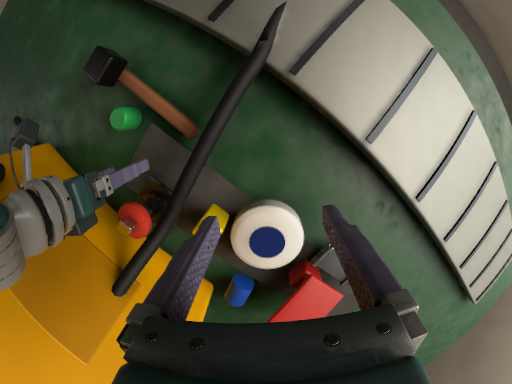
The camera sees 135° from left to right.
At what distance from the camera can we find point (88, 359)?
0.132 metres

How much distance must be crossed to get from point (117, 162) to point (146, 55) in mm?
187

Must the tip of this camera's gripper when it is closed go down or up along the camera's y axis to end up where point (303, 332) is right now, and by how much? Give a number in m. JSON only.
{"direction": "down", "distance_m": 0.016}

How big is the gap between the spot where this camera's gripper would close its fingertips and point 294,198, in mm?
165

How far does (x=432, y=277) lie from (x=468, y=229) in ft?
0.493

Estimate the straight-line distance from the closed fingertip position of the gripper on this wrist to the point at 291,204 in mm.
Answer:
167

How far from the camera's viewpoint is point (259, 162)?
31.1cm

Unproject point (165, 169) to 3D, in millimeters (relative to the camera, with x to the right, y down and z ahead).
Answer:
(-141, -35, 318)

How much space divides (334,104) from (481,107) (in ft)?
1.188

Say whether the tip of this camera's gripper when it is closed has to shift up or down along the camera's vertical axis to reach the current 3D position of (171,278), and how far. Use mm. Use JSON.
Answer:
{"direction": "down", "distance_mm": 20}

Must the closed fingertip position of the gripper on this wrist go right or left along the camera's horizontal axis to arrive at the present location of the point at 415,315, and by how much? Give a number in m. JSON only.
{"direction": "right", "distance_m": 0.045}

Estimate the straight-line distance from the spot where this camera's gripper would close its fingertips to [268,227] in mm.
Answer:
135

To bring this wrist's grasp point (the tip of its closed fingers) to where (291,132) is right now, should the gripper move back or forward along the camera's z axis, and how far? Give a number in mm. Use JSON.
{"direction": "forward", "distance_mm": 128}

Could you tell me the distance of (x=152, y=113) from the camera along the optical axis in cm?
29.6

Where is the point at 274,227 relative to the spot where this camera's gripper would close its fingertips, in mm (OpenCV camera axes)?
(15, 28, 135)

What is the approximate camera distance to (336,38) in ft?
0.706

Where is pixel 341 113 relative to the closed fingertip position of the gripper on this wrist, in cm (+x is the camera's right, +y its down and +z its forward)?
(9.6, -12.1, 8.0)

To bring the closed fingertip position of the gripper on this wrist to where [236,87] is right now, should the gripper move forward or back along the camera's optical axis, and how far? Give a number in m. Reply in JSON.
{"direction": "forward", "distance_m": 0.068}

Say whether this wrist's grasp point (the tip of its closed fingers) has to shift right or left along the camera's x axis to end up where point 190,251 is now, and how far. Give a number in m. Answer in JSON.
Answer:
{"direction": "left", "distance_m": 0.049}

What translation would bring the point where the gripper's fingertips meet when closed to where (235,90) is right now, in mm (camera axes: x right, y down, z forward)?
(-35, -141, 68)
